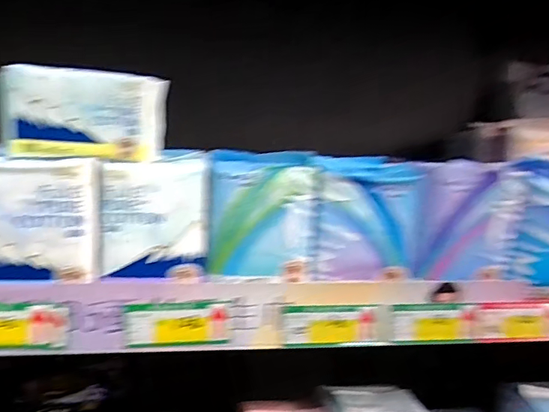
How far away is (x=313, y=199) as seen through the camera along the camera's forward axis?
1.423 ft

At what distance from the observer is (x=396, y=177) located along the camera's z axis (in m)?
0.449

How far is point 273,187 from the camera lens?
1.386ft

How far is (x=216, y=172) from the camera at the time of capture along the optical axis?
414 millimetres

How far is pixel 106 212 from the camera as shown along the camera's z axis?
39.6 cm

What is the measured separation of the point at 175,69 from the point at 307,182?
52.5cm

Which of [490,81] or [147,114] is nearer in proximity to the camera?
[147,114]

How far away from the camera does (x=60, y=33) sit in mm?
787

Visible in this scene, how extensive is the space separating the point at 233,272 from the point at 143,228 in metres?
0.085

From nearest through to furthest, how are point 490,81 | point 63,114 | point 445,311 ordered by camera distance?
point 63,114 < point 445,311 < point 490,81

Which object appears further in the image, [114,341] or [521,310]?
[521,310]

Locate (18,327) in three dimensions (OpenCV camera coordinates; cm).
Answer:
(-20.5, 9.7, 37.2)

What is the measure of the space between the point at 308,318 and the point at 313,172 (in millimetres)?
127

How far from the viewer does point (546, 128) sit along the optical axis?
2.138 feet

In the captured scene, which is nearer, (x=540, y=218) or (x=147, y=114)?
(x=147, y=114)

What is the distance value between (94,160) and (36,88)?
6.8 centimetres

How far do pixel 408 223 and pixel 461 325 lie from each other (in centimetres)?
11.7

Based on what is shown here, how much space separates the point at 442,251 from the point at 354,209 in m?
0.095

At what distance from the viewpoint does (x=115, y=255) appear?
0.404 metres

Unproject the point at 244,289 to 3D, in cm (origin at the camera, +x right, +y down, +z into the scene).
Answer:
(-2.6, 7.2, 41.9)

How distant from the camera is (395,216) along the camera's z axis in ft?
1.479

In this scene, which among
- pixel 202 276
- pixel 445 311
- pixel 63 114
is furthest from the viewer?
pixel 445 311

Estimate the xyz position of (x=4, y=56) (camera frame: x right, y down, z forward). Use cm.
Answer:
(-42.9, -23.8, 77.0)
